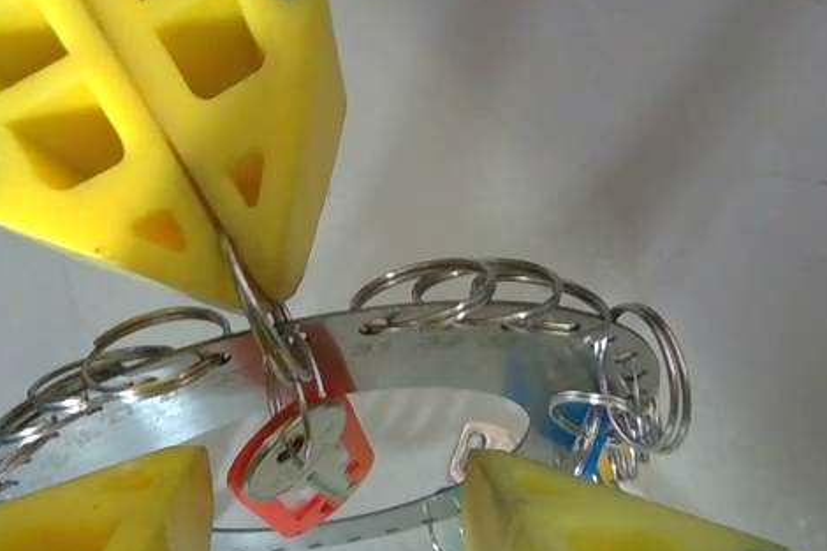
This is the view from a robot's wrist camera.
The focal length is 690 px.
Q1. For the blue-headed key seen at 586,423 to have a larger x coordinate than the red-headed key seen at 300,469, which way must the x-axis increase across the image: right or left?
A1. right

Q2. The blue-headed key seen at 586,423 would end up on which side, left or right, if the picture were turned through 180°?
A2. left

